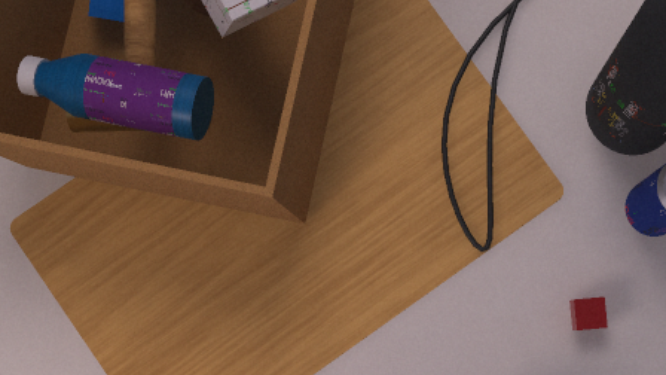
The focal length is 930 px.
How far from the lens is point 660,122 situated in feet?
2.327

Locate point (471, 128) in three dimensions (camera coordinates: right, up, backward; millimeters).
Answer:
(129, 55, -859)

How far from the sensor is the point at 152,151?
0.886 metres

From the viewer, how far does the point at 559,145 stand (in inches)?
33.46

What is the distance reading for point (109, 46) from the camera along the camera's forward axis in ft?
2.972

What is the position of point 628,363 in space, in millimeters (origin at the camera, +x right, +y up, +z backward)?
(268, -160, -812)

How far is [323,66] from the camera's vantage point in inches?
31.38

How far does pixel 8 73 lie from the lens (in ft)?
2.694

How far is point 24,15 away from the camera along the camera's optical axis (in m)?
0.830

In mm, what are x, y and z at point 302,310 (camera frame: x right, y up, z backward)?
(-27, -112, -851)

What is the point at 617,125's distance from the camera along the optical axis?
0.771m

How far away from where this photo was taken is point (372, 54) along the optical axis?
881 millimetres
